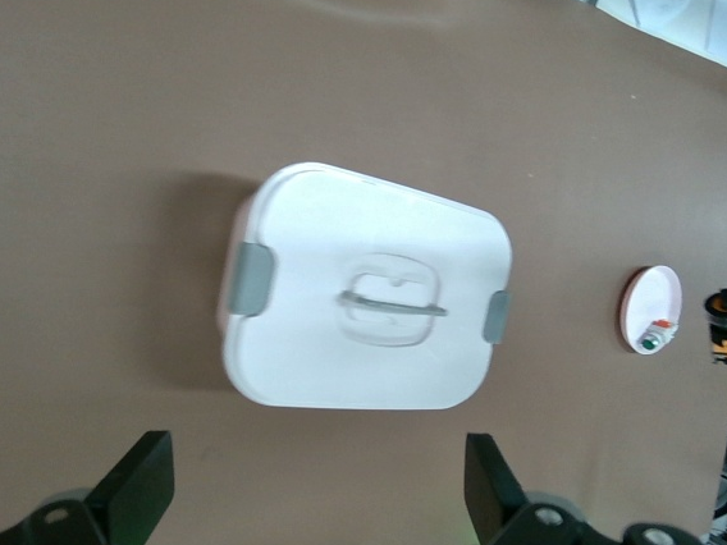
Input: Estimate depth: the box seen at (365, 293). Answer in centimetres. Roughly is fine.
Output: roughly 51 cm
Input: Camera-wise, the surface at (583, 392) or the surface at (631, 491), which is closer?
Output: the surface at (583, 392)
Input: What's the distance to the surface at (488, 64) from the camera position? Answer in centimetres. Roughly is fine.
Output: roughly 74 cm
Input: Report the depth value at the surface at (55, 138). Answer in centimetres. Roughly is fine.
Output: roughly 48 cm
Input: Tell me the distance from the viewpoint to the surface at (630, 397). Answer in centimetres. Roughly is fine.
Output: roughly 105 cm
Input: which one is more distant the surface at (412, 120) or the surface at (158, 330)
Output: the surface at (412, 120)
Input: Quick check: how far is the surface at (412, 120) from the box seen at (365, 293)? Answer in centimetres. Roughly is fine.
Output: roughly 30 cm
